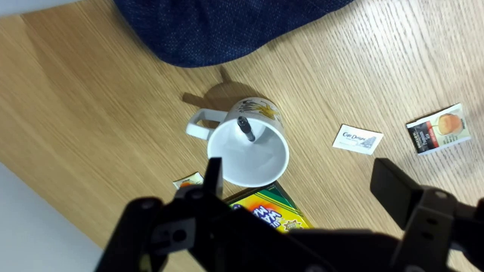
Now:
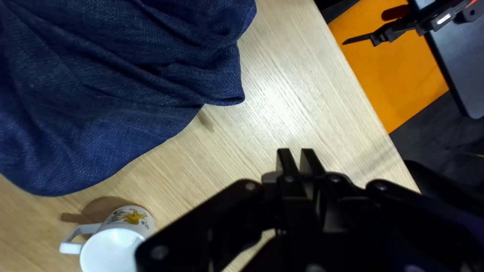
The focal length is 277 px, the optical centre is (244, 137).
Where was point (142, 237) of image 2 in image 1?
[281, 136]
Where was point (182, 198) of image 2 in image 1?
[322, 101]
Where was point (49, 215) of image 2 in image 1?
[171, 92]
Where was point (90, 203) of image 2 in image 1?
[215, 86]
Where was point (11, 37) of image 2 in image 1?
out of view
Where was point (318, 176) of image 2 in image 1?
on the gripper
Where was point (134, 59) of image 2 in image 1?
out of view
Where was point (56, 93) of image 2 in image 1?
out of view
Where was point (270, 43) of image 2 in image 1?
out of view
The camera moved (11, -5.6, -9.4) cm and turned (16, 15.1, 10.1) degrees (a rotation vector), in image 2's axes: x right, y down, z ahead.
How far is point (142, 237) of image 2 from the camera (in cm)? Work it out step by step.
Same point in image 1: (281, 136)
Lens distortion: small
Without the rotation = (281, 136) rotated by (-16, -15.1, -10.1) degrees = (214, 215)
Shift in x = 214 - 142 = 72 px
Pixels from centre = 214 - 244 = -30 px
Depth = (focal length * move right - pixels from centre * move ahead) / shift = (277 * 11 - (-30) * (-9.4)) / 72 = (3047 - 282) / 72 = 2765 / 72 = 38.4 cm
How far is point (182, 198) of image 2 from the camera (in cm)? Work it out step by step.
Same point in image 1: (322, 101)
Lens distortion: small
Without the rotation = (322, 101) rotated by (-16, -15.1, -10.1) degrees = (246, 172)
Shift in x = 246 - 182 = 64 px
Pixels from centre = 246 - 244 = 2 px
Depth = (focal length * move right - pixels from centre * move ahead) / shift = (277 * 11 - 2 * (-9.4)) / 64 = (3047 - (-18.8)) / 64 = 3065.8 / 64 = 47.9 cm
